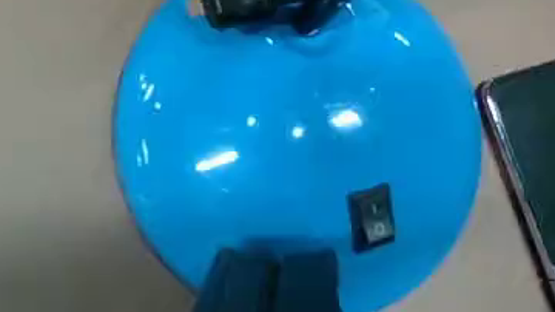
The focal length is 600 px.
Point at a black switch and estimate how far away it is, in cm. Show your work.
Position in the image: (372, 217)
Opposite edges: (368, 189), (375, 245)
Apparent size = sqrt((375 - 368)**2 + (245 - 189)**2) = 56 px
Actual size ~ 1.8 cm
Depth = focal length * actual size / apparent size = 600 * 1.8 / 56 = 19.3 cm
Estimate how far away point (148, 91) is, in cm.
20.2
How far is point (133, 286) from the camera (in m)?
0.195
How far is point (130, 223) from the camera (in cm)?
19.9
